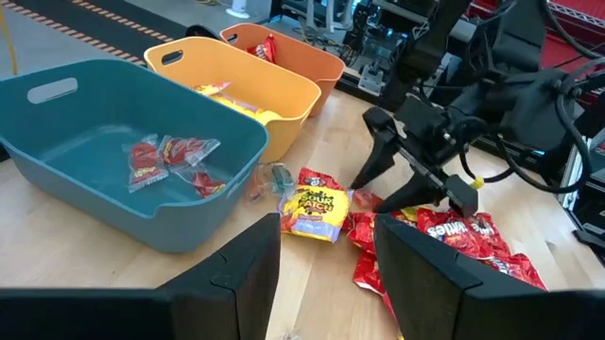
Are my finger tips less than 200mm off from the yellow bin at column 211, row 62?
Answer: No.
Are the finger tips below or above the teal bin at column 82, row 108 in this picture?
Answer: Below.
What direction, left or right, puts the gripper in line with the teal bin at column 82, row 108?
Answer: Left.
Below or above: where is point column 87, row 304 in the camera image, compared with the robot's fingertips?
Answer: Below.
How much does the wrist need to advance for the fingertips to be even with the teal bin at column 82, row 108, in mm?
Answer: 221mm.
